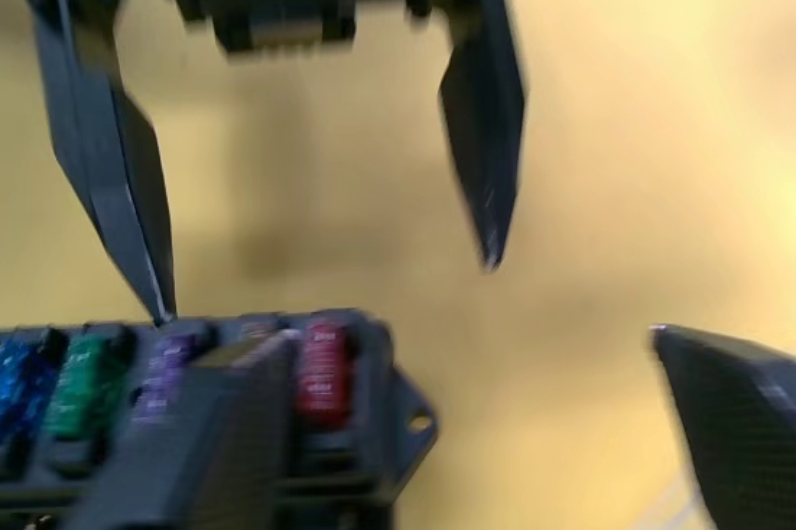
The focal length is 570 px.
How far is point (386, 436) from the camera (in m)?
0.121
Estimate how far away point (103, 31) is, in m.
0.126
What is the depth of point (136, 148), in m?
0.121
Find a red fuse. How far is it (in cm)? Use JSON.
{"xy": [325, 370], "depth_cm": 11.3}
